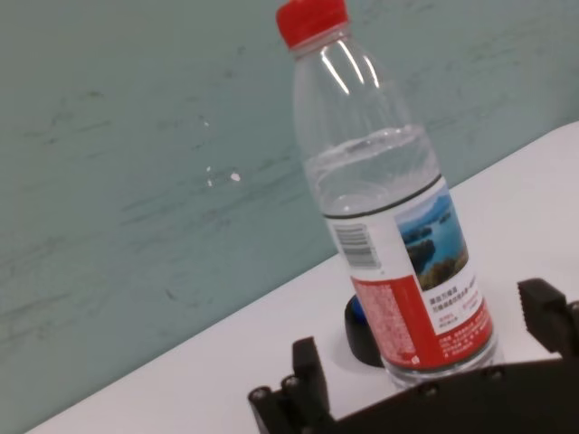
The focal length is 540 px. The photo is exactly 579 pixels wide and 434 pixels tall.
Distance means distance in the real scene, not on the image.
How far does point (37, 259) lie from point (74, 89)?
5.85 inches

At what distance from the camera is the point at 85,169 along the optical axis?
1.576 ft

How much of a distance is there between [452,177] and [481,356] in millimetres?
409

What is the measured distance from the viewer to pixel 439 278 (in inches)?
10.50

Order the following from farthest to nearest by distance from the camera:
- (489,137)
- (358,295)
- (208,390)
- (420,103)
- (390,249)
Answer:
(489,137) → (420,103) → (208,390) → (358,295) → (390,249)

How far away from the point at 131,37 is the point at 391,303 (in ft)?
1.157

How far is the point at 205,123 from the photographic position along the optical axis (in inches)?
20.56

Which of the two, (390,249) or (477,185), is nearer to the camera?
(390,249)

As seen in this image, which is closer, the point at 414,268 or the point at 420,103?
the point at 414,268

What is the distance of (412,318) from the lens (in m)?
0.272

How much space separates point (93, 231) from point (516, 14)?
0.557 meters

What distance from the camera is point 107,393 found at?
19.31 inches

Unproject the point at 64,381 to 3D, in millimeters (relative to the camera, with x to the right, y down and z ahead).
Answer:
(-207, 138, 492)

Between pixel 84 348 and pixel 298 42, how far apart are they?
368 millimetres

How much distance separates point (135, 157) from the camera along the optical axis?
497mm

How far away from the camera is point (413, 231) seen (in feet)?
0.848

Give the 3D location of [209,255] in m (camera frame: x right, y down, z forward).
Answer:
(-0.086, 0.028, 0.538)

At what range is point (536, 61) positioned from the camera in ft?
2.300

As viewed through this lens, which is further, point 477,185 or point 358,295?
point 477,185

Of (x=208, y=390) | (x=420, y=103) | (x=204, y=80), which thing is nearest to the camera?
(x=208, y=390)

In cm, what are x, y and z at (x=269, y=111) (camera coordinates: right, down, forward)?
(-2.7, -11.7, 55.0)

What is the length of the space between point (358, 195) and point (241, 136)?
0.305 m

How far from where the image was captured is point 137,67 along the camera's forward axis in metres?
0.489
